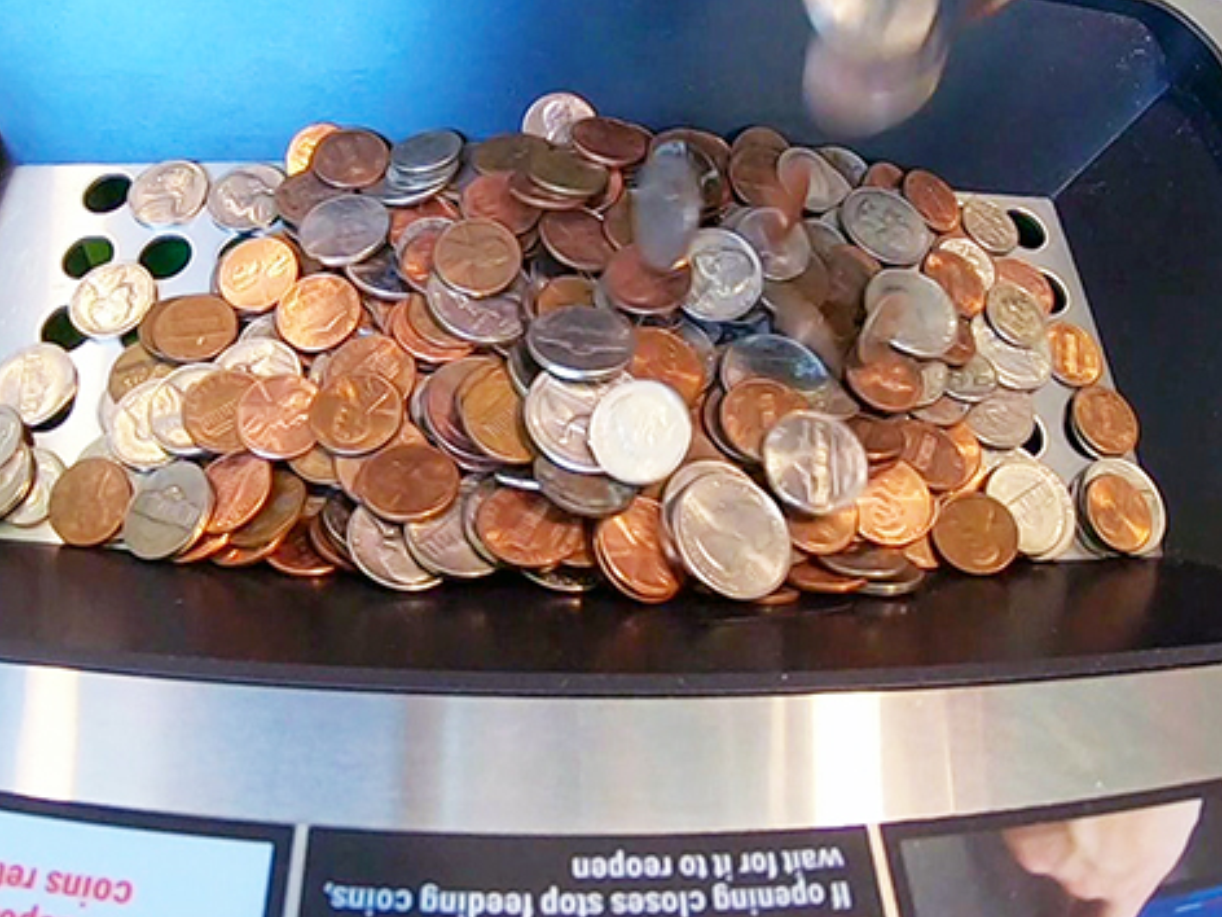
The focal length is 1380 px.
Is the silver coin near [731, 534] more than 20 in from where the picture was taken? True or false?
false
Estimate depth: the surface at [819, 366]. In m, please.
0.270 m
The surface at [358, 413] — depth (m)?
0.261 m
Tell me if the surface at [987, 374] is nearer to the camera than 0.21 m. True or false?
false
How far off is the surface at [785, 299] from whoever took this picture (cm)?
27.9 cm
